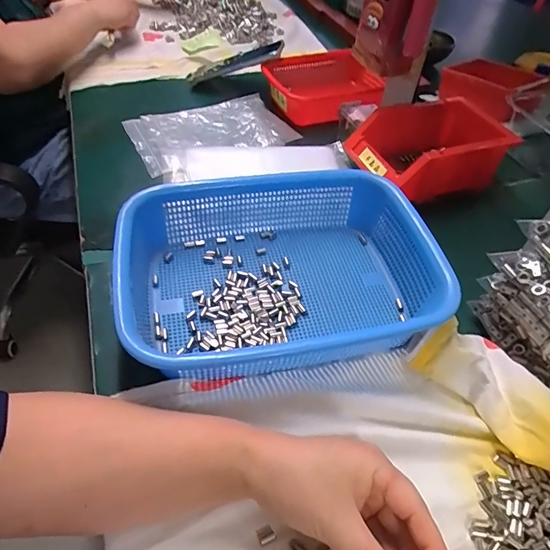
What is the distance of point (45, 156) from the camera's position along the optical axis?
2.790 ft

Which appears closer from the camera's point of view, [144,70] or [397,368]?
[397,368]

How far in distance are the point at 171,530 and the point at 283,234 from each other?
1.004ft

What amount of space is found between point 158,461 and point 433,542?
0.17 metres

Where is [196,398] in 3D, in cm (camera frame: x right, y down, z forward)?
(-6.3, 9.9, 33.3)

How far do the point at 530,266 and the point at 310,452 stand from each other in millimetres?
240

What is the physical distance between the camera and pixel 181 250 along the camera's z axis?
1.502ft

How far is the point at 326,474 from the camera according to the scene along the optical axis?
252 mm

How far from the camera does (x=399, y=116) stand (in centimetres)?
56.0

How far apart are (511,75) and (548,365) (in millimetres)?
564

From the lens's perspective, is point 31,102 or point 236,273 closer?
point 236,273

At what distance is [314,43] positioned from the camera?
930mm

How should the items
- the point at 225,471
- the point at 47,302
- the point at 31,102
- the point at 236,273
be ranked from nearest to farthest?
1. the point at 225,471
2. the point at 236,273
3. the point at 31,102
4. the point at 47,302

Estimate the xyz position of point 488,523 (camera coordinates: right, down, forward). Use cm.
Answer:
(15.6, 18.1, 30.3)

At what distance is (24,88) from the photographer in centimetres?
72.2

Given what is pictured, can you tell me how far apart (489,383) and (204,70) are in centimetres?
70.3

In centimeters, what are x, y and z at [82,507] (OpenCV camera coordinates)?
(-11.9, 14.4, 25.7)

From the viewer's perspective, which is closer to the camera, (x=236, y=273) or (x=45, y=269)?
(x=236, y=273)

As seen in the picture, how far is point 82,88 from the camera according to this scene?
708 mm

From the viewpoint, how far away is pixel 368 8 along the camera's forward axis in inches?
20.04

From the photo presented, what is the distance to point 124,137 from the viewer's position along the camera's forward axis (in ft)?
2.96

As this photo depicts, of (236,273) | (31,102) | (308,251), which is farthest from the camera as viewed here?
(31,102)

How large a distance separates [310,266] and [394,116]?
255 mm
